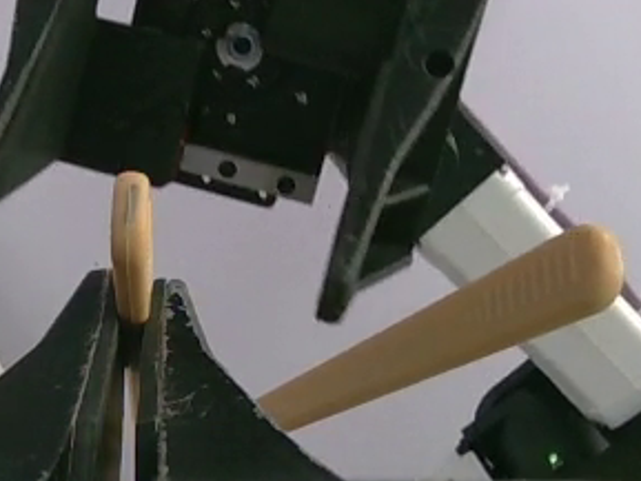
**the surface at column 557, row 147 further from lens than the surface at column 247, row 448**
Yes.

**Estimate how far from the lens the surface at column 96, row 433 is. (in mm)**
Roughly 81 millimetres.

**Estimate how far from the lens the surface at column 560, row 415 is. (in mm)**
Roughly 513 millimetres.

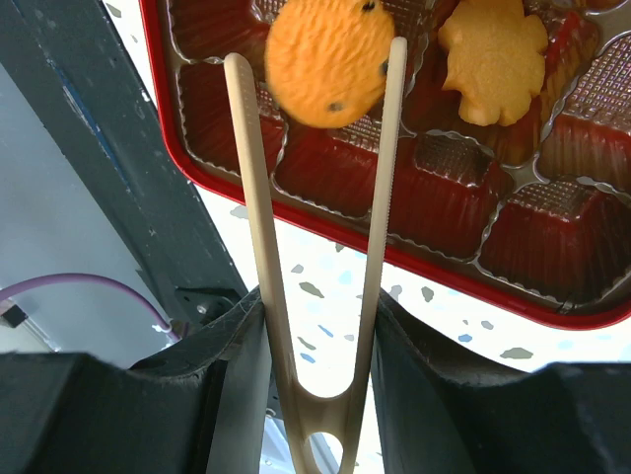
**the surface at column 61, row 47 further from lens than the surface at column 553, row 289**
Yes.

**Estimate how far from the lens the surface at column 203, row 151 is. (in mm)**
Roughly 171 millimetres.

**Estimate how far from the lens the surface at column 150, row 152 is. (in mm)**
Roughly 256 millimetres.

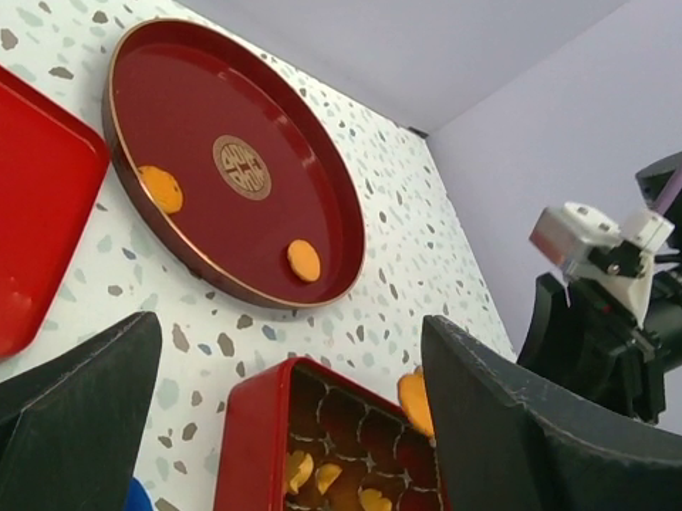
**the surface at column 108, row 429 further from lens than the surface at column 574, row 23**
No.

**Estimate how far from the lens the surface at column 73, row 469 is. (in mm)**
Roughly 93 millimetres.

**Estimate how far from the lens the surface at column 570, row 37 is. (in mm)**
Roughly 894 millimetres.

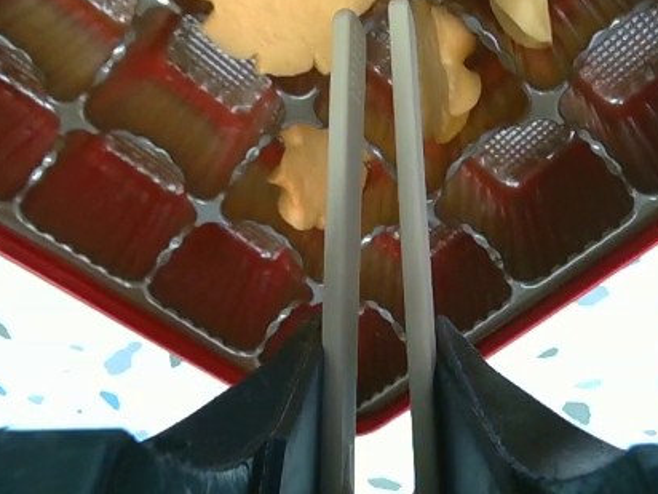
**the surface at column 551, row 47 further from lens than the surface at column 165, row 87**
No.

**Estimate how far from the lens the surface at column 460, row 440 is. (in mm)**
Roughly 87 millimetres.

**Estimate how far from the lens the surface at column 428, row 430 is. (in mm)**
Roughly 108 millimetres.

